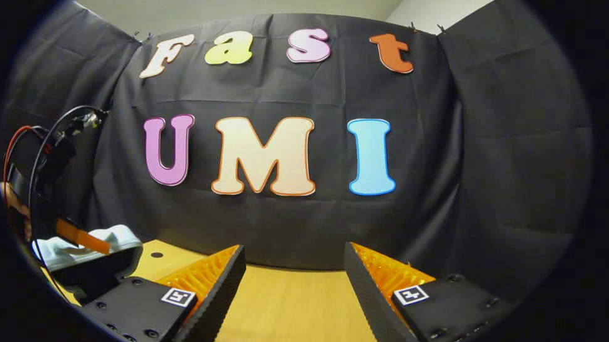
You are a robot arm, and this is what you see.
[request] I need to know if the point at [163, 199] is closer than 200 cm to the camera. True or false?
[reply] true
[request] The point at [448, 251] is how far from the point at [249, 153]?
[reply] 104.4 cm
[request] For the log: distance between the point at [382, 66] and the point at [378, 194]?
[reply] 62.5 cm
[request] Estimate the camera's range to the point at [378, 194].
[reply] 68.5 cm
